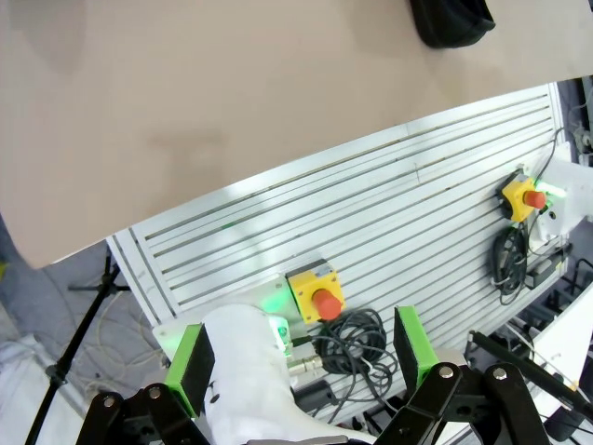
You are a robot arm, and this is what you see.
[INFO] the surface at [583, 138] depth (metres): 1.79
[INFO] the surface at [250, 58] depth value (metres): 0.33
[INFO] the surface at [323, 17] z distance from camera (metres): 0.34
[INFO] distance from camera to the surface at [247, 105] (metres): 0.35
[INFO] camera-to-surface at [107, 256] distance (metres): 1.16
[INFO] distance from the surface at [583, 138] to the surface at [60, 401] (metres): 3.57
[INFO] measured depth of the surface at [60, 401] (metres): 1.12
